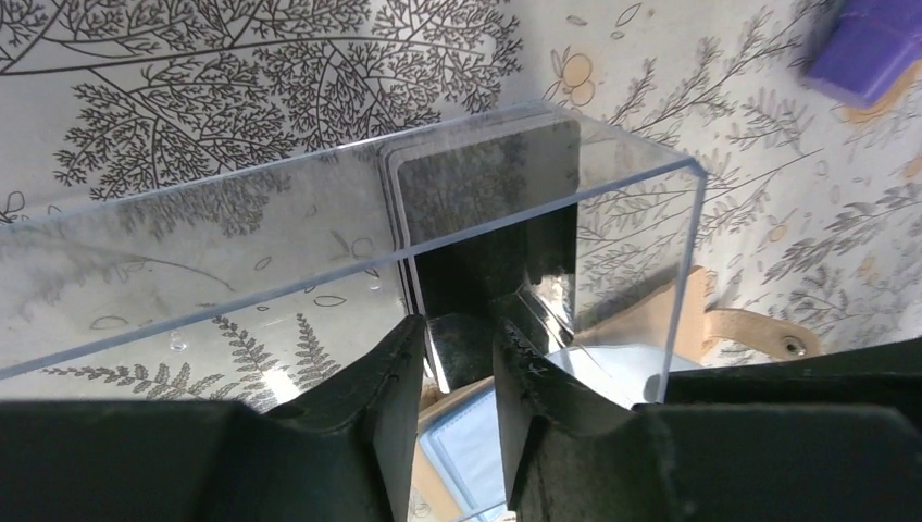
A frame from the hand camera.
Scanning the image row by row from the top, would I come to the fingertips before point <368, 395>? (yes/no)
Yes.
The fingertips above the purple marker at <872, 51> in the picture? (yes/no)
No.
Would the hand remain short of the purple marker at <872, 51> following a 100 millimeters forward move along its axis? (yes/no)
No.
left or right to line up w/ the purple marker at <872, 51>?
right
